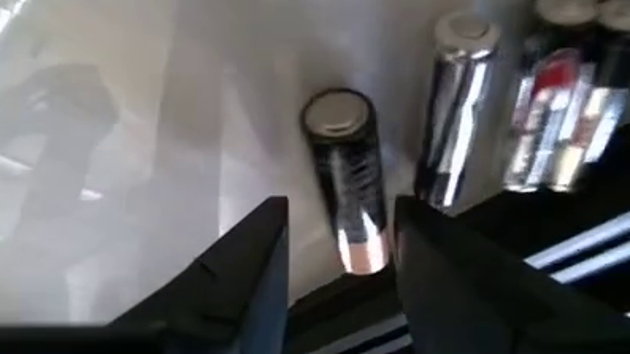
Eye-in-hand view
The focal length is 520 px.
- Treating the image as a 2D array with row 0 at the bottom, is the silvery battery near x=457, y=107 in a higher-numbered row than the dark battery near x=343, y=169?
- yes
- With image rows numbered from the top starting at zero, is the row number of the dark battery near x=343, y=169 smaller than that of the silvery battery near x=457, y=107?
- no
- Should a rope on the silvery battery near x=457, y=107 be pulled leftwards to centre it in the frame?
- yes
- Which of the two gets the smaller horizontal pixel coordinate, the silvery battery near x=457, y=107 or the dark battery near x=343, y=169?
- the dark battery
